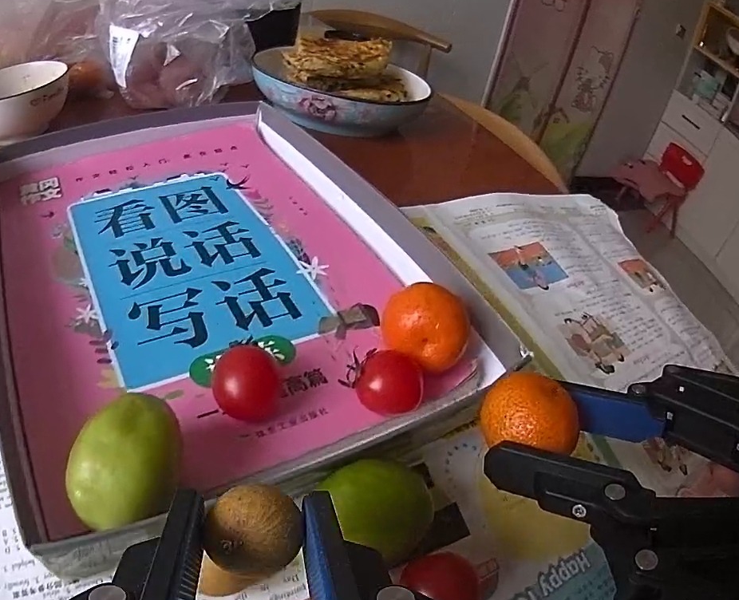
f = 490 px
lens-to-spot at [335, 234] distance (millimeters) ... 307
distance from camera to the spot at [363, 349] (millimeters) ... 243
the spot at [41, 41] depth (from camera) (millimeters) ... 382
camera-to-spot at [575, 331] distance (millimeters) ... 323
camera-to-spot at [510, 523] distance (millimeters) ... 203
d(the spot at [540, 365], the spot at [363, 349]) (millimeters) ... 117
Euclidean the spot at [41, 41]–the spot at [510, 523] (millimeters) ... 576
